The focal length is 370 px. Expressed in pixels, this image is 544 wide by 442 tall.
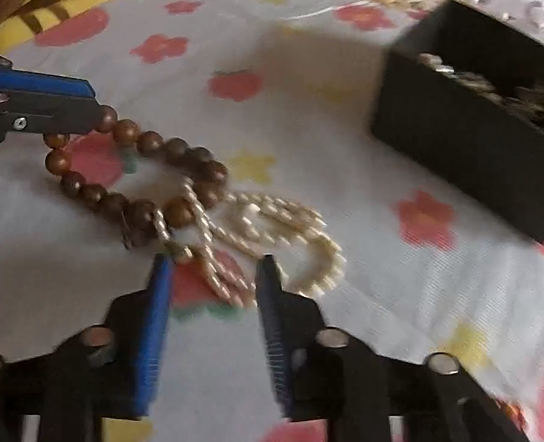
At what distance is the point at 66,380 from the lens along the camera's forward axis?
5.9 cm

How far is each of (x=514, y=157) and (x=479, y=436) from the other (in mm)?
137

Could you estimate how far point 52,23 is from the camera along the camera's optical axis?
1.534ft

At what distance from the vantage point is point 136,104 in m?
0.212

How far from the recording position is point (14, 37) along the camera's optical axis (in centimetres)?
41.9

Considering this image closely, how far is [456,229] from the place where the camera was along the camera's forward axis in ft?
0.565

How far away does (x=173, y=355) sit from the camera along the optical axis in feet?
0.433

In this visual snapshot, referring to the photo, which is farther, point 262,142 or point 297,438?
point 262,142

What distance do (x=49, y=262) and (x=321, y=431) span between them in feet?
0.444

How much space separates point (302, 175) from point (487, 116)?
3.82 inches

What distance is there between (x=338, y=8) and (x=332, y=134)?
0.185 m

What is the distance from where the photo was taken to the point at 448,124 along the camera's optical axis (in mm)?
164

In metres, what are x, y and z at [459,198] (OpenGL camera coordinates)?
(0.102, 0.009, -0.183)

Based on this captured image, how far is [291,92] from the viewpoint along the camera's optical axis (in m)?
0.225

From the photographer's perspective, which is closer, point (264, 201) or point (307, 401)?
point (307, 401)

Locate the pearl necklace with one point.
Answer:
(265,239)

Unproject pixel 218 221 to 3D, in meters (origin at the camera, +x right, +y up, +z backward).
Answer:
(-0.024, 0.000, -0.167)

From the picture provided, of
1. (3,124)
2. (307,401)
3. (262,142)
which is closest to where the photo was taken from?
(307,401)
